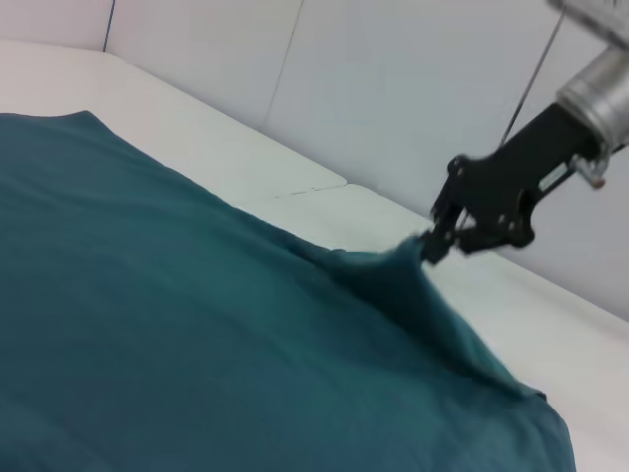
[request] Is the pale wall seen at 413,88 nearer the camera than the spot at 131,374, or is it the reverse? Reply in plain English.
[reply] The pale wall seen at 413,88 and the spot at 131,374 differ in depth, and the closer of them is the spot at 131,374.
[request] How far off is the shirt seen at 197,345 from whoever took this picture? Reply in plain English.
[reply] The z-distance from the camera to the shirt seen at 197,345 is 0.408 m.
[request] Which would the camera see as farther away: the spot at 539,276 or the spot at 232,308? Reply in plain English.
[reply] Between the spot at 539,276 and the spot at 232,308, the object deeper in the scene is the spot at 539,276.
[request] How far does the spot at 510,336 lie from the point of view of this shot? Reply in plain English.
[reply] From the viewpoint of this photo, the spot at 510,336 is 0.601 m away.
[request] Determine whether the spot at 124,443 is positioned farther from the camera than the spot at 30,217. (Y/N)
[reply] N
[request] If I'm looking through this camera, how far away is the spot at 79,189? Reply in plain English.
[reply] The spot at 79,189 sits 0.563 m from the camera.
